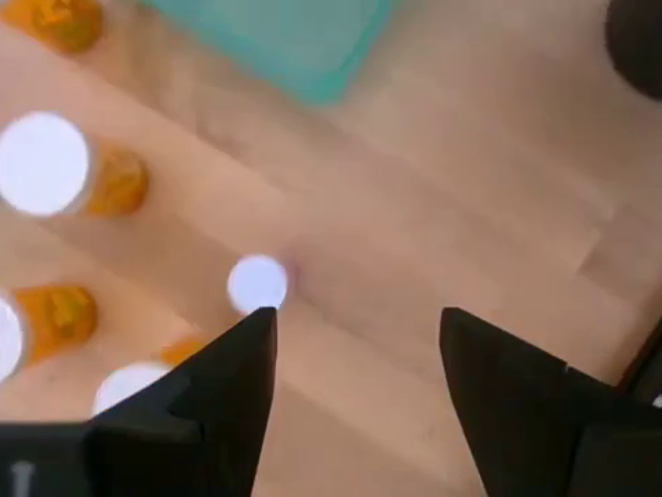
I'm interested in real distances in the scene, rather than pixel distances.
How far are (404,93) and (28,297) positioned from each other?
0.23 metres

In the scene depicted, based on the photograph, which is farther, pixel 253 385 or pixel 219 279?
pixel 219 279

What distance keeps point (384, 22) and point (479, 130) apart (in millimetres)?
82

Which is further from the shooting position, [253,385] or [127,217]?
[127,217]

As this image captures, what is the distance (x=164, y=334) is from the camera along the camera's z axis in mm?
261

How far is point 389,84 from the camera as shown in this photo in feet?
0.84

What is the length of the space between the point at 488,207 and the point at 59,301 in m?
0.24

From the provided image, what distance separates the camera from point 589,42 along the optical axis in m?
0.25

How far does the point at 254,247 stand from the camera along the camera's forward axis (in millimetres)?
259

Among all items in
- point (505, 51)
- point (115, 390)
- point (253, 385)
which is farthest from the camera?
point (505, 51)

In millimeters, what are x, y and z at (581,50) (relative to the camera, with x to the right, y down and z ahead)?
(141, -112, 251)

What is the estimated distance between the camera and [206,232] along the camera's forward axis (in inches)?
10.23

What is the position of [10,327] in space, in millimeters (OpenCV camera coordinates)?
(-145, 36, 198)

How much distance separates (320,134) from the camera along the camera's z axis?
257 millimetres

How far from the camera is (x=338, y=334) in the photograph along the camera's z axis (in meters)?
0.26

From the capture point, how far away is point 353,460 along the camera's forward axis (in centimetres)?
25.9

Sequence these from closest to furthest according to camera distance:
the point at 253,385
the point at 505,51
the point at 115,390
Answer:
the point at 253,385 < the point at 115,390 < the point at 505,51

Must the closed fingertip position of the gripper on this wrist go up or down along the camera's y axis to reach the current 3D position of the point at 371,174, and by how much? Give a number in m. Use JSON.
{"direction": "up", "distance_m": 0.061}

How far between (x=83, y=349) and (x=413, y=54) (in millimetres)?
260

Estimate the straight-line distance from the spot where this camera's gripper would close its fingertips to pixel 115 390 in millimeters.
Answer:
150

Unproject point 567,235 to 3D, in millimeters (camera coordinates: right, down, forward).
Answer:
(134, -7, 253)

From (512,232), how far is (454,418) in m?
0.11

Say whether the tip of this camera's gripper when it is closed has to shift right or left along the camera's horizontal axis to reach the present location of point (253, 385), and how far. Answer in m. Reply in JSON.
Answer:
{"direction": "left", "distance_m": 0.023}

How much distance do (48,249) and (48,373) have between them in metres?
0.07

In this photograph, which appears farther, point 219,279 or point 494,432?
point 219,279

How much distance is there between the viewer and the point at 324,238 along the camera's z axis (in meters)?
0.26

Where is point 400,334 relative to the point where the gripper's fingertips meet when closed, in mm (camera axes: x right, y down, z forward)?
(30, 31, 148)
